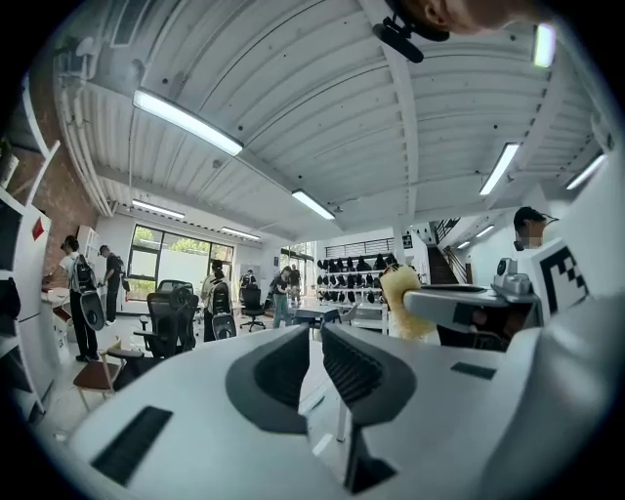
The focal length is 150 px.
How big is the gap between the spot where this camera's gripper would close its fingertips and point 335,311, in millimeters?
2815

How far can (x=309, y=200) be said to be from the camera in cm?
233.4

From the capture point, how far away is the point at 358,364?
0.206ft

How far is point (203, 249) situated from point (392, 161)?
5686 mm

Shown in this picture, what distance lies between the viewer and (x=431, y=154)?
157.3 cm

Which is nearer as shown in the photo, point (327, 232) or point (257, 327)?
point (257, 327)

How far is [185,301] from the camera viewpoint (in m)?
0.843

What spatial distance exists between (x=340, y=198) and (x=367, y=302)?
2347 millimetres

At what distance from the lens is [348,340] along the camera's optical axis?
0.076m

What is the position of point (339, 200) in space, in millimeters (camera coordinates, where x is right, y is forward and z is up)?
(582, 3006, 1047)

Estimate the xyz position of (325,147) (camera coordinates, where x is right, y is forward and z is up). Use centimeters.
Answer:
(18.2, 171.9, 135.7)

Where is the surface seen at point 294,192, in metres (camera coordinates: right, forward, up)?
(-0.266, 2.138, 0.867)

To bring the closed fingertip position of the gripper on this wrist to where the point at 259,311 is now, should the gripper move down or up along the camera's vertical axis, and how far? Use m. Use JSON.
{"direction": "down", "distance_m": 1.500}

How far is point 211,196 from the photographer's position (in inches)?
104.99

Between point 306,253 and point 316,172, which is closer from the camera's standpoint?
point 316,172

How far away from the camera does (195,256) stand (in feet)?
13.498

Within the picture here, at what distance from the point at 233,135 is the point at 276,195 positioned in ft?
4.896

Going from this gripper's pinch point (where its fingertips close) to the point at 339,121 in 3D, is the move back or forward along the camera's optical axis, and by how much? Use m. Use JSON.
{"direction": "forward", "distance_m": 1.222}

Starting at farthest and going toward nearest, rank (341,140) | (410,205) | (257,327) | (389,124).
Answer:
(257,327) → (410,205) → (341,140) → (389,124)

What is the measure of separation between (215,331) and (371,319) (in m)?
3.026

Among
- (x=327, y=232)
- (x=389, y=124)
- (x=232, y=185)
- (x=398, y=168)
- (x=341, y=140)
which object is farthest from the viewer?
(x=327, y=232)

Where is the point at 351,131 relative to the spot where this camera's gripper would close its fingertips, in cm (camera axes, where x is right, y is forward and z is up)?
(46.1, 134.0, 147.7)

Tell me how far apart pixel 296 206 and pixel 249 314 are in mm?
2834

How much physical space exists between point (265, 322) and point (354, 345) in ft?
14.009

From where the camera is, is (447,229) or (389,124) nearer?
(389,124)

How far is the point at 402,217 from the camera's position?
347.6cm

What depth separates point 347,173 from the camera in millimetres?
2197
